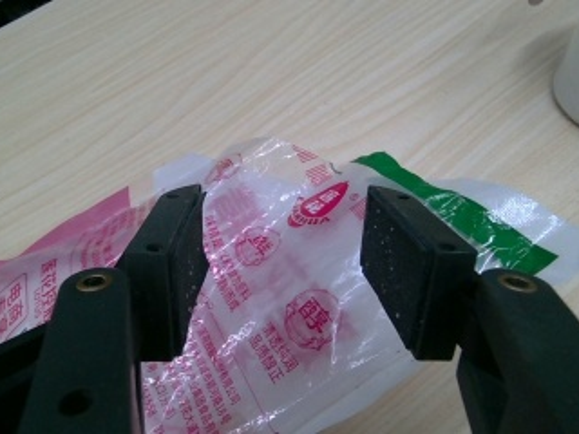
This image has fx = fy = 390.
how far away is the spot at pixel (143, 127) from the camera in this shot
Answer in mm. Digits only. 251
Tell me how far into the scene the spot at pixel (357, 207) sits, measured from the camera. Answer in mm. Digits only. 152
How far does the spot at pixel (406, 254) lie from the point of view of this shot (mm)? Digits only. 86
